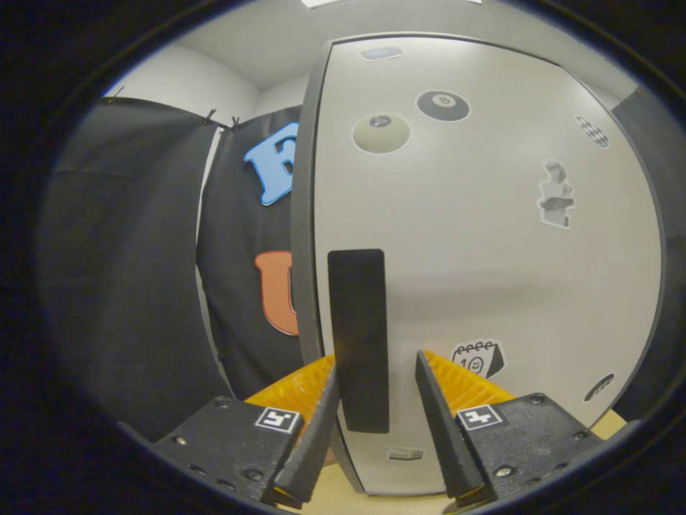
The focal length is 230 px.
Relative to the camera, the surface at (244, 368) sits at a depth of 87 centimetres.
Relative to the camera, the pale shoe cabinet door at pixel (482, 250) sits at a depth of 14 centimetres.
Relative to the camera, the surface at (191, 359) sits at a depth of 79 centimetres.
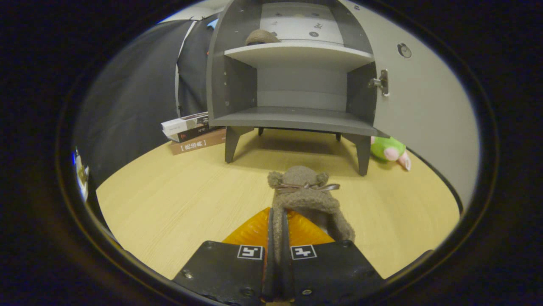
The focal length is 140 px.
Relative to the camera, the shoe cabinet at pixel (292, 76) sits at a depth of 43 centimetres.
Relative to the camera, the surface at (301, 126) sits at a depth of 24 centimetres.
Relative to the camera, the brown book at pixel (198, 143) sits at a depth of 42 centimetres.
